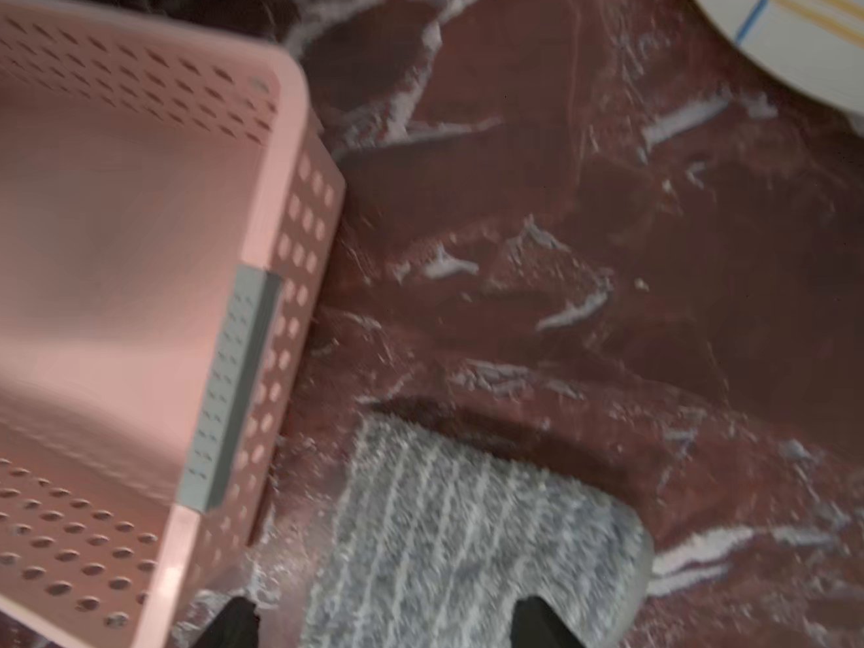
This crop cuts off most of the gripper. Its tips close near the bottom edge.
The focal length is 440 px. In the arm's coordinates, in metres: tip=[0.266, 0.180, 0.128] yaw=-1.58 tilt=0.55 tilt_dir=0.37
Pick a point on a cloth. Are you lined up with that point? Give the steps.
Cloth: pixel (444, 526)
Where the gripper would land: (432, 510)
Gap right in the image ≈ 0.005 m
Gap up in the image ≈ -0.005 m
Image right, in the arm's axes = (cos(yaw), sin(yaw)) = (cos(-1.58), sin(-1.58)) = (-0.009, -1.000)
Image up, in the arm's axes = (-sin(yaw), cos(yaw)) = (1.000, -0.009)
Move = gap right × image right + gap up × image up = 0.005 × (-0.009, -1.000) + (-0.005) × (1.000, -0.009) = (-0.005, -0.005) m
New position = tip + move = (0.266, 0.180) + (-0.005, -0.005) = (0.261, 0.175) m
Distance to move = √((-0.005)² + (-0.005)²) = 0.007 m
Lined up (within 0.02 m)? 0.007 < 0.02, so yes
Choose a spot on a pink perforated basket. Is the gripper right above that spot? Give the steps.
Pink perforated basket: pixel (107, 254)
Where the gripper would land: (432, 510)
Gap right in the image ≈ -0.194 m
Gap up in the image ≈ 0.117 m
Image right, in the arm's axes = (cos(yaw), sin(yaw)) = (cos(-1.58), sin(-1.58)) = (-0.009, -1.000)
Image up, in the arm's axes = (-sin(yaw), cos(yaw)) = (1.000, -0.009)
Move = gap right × image right + gap up × image up = -0.194 × (-0.009, -1.000) + 0.117 × (1.000, -0.009) = (0.119, 0.193) m
New position = tip + move = (0.266, 0.180) + (0.119, 0.193) = (0.385, 0.373) m
Distance to move = √(0.119² + 0.193²) = 0.227 m
Lined up (within 0.02 m)? 0.227 ≥ 0.02, so no
